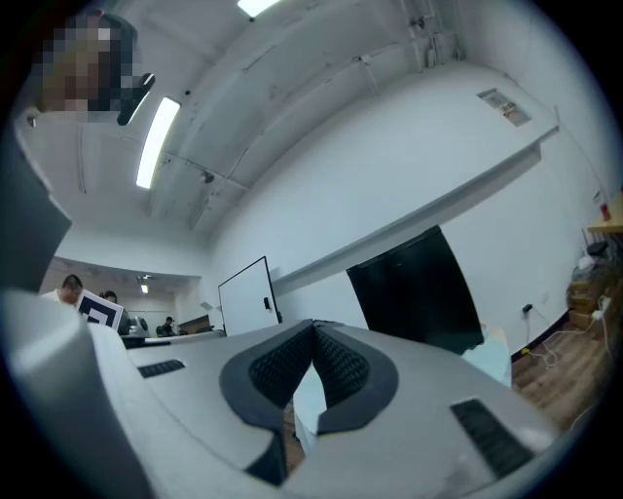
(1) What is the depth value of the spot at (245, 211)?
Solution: In this image, the depth of the spot at (245, 211) is roughly 207 cm.
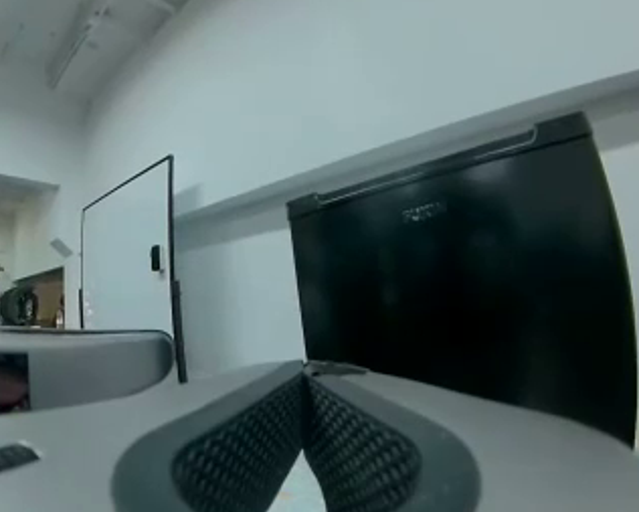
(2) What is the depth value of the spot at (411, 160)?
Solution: In this image, the depth of the spot at (411, 160) is roughly 97 cm.
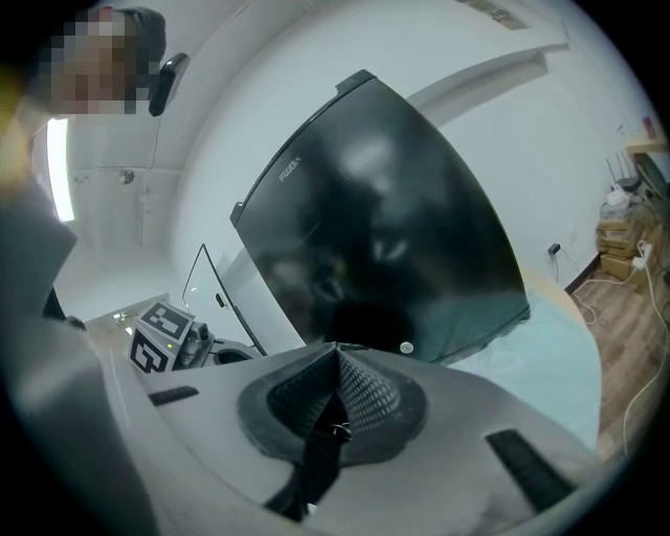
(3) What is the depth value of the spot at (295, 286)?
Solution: In this image, the depth of the spot at (295, 286) is roughly 29 cm.
